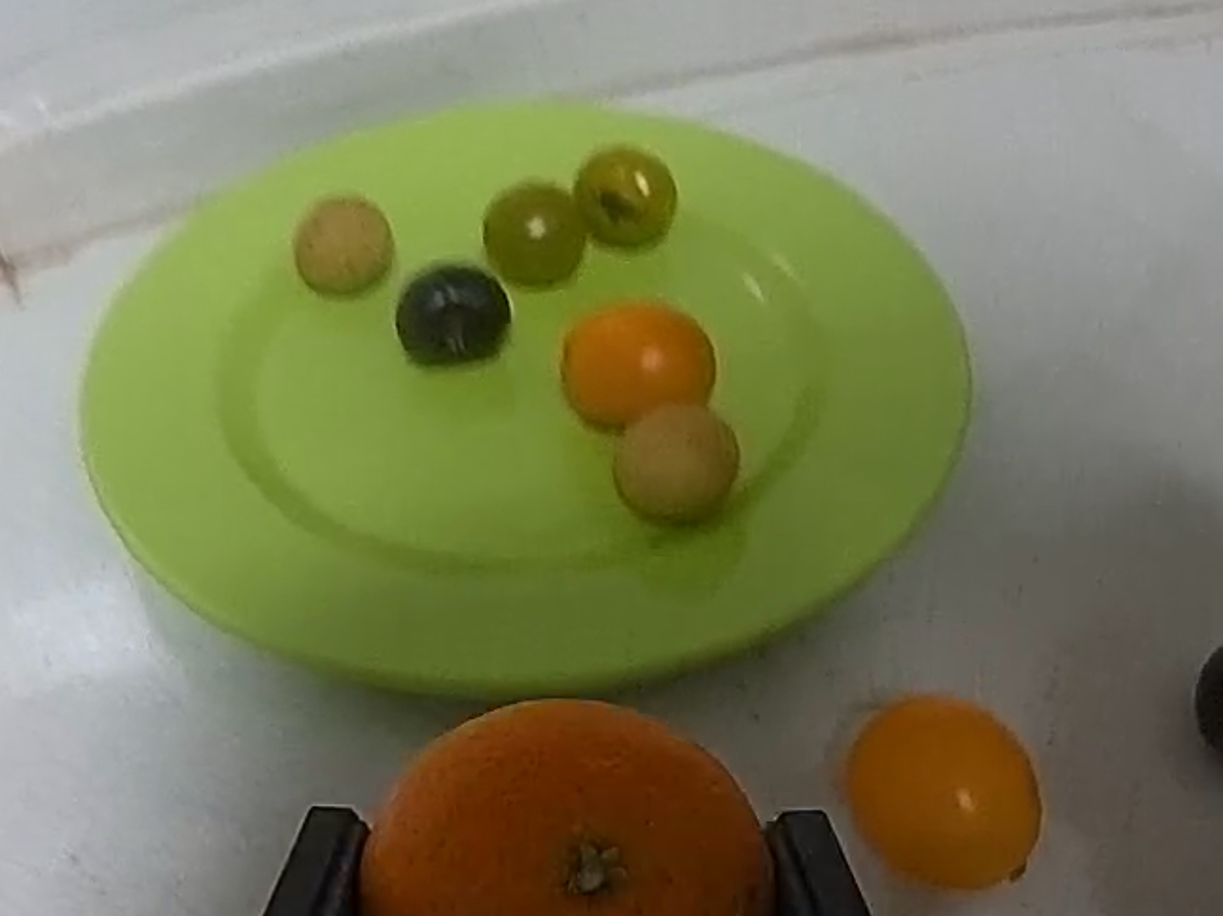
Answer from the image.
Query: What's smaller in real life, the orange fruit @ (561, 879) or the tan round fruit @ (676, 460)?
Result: the tan round fruit
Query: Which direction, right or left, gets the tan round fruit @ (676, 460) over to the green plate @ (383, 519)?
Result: left
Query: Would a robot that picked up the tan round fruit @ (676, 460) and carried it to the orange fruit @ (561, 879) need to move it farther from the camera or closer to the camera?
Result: closer
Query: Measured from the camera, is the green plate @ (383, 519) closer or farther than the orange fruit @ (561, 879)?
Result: farther
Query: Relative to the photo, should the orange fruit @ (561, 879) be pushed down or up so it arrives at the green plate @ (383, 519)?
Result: up
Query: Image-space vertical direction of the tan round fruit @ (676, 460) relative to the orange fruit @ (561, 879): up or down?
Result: up
